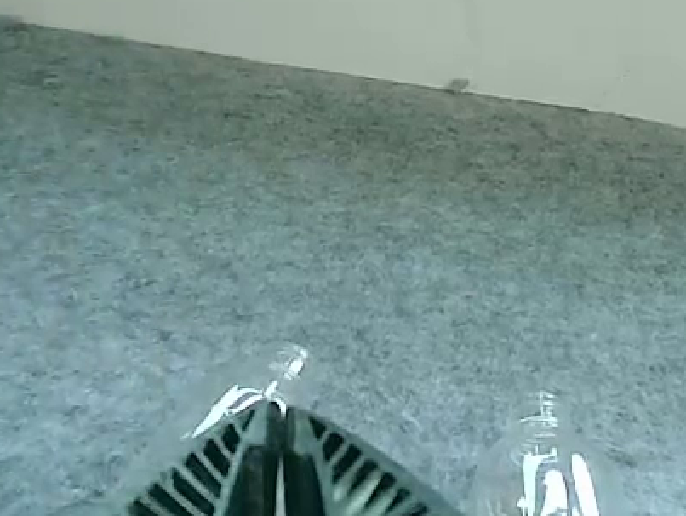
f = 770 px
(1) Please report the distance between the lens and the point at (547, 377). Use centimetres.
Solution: Roughly 27.8cm from the viewpoint.
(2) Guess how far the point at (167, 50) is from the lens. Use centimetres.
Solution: 44.9cm from the camera.
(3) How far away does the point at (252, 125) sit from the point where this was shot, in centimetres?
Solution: Its depth is about 39.4cm.
